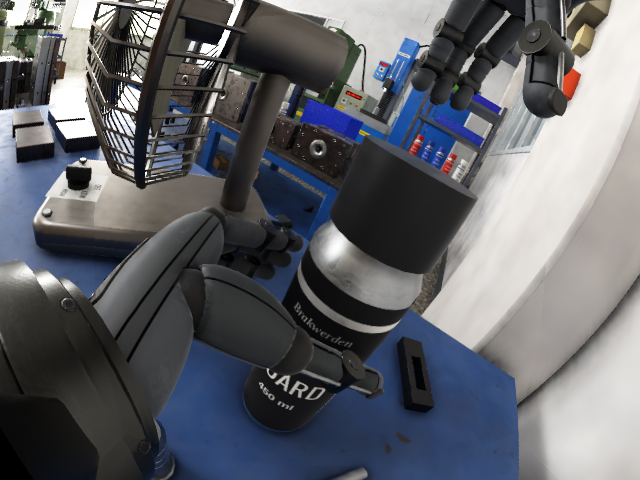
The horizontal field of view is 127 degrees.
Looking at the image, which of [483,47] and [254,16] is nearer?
[483,47]

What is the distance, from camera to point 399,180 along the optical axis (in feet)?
0.336

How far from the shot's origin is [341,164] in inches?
56.42

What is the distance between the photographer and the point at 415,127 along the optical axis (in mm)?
2670

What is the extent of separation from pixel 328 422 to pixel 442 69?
0.281 metres

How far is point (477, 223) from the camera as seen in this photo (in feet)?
6.553

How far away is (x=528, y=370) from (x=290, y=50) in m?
0.614

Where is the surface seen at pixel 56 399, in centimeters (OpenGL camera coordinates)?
(-3.6, -2.2, -2.3)

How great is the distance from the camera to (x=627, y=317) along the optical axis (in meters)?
0.253

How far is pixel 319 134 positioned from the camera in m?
1.436

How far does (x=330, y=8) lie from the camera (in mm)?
4735

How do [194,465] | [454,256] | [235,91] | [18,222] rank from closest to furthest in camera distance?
1. [194,465]
2. [18,222]
3. [235,91]
4. [454,256]

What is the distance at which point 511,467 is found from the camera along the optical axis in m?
0.216

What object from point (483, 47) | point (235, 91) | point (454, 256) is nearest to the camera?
point (483, 47)

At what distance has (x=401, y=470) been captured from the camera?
19.7 cm

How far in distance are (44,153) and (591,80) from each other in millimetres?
1145

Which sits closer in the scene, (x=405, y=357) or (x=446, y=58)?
(x=446, y=58)

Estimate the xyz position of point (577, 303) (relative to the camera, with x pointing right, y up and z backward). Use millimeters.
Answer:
(414, -102, -324)

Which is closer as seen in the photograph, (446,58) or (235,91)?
(446,58)

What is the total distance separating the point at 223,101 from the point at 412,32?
4.573m

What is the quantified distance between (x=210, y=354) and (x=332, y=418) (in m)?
0.126

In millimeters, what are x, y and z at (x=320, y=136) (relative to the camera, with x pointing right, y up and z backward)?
(3, 540, -1437)

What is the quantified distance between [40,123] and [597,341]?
1159 mm
